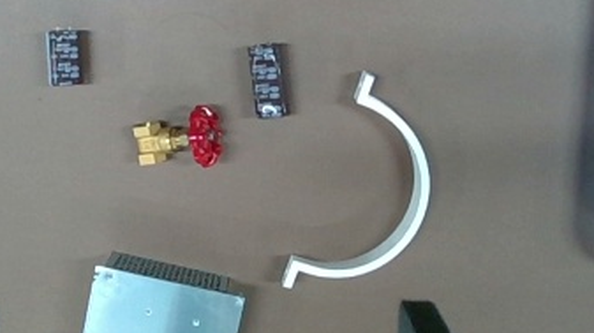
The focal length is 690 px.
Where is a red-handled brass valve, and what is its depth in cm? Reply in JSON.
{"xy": [157, 138], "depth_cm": 57.8}
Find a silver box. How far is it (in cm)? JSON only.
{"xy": [161, 319], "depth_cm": 58.0}
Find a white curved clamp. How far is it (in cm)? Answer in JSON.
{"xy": [388, 249], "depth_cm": 58.5}
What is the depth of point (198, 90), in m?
0.595
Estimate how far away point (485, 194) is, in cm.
60.0
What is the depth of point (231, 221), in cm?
60.6
